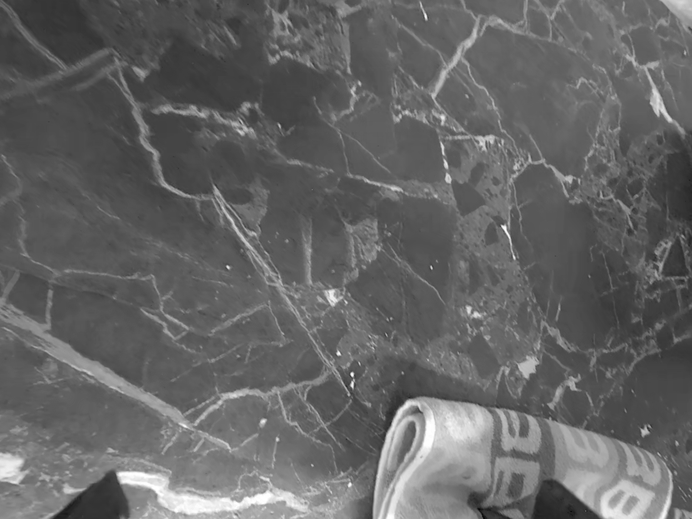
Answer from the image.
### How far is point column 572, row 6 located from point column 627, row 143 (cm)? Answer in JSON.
{"answer_cm": 12.6}

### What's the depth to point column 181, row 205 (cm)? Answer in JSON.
{"answer_cm": 22.3}

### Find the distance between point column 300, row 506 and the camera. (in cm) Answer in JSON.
{"answer_cm": 24.2}

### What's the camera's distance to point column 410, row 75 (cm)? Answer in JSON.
{"answer_cm": 29.8}

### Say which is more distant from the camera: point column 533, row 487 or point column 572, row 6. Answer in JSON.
{"answer": "point column 572, row 6"}

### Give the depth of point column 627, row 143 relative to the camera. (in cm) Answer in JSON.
{"answer_cm": 40.7}

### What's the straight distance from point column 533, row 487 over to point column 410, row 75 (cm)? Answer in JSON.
{"answer_cm": 28.0}

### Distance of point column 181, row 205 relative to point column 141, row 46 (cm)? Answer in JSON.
{"answer_cm": 8.1}

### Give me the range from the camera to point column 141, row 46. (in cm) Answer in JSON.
{"answer_cm": 21.9}

